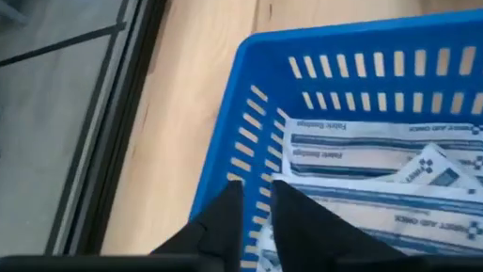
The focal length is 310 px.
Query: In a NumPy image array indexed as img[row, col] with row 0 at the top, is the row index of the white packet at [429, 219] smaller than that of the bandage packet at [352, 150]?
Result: no
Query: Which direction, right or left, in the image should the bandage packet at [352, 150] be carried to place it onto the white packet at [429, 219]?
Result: right
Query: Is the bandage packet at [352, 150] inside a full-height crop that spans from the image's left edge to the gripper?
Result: no
